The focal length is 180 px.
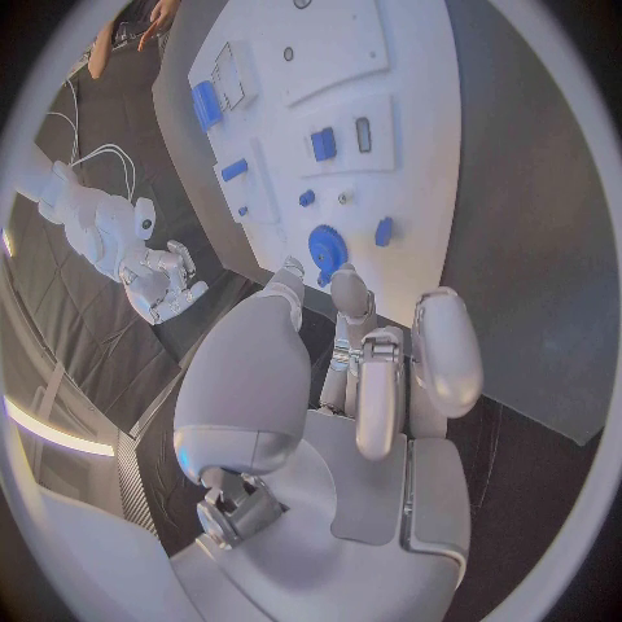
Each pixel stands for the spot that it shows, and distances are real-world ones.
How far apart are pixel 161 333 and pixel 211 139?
115.1cm

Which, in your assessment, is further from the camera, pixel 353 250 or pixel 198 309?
pixel 198 309

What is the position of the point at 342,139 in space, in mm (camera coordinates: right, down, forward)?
(26, -126, 129)

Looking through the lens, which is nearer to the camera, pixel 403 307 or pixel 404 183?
pixel 404 183

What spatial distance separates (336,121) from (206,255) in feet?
4.212

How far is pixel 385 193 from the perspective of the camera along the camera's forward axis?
0.143 meters

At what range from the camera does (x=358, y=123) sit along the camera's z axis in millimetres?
112

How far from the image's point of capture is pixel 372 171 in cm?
13.8

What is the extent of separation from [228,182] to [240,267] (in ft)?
1.002

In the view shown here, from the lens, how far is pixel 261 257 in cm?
39.7

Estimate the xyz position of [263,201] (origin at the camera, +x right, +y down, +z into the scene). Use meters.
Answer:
(-0.078, -0.139, 0.245)

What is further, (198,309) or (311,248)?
(198,309)

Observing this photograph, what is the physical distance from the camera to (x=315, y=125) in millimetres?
133

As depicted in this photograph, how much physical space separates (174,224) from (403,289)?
3.899 ft

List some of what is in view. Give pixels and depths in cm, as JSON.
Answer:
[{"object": "gear", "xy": [327, 245], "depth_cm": 21.4}]

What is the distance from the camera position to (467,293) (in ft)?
0.462

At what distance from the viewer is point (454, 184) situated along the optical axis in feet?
0.321

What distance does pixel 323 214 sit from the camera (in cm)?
20.9
